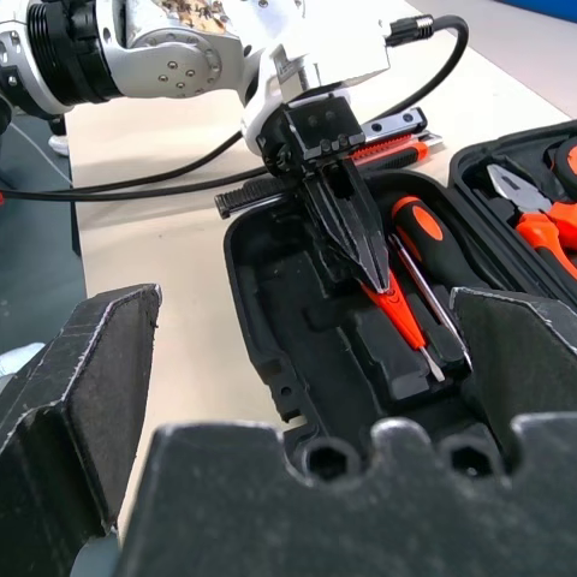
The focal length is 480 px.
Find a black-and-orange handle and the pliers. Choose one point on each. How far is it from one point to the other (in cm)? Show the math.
Black-and-orange handle: pixel (427, 237), depth ≈ 26.6 cm
Pliers: pixel (554, 227), depth ≈ 25.9 cm
Difference in the image plane ≈ 6.7 cm
Depth difference = 26.6 - 25.9 = 0.7 cm
Straight-line distance = √(difference in the image plane² + depth difference²) = √(6.7² + 0.7²) = 6.7 cm
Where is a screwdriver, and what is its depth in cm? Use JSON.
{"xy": [392, 301], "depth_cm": 24.2}
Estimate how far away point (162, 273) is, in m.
0.298
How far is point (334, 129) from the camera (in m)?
0.238
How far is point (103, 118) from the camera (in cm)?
41.9
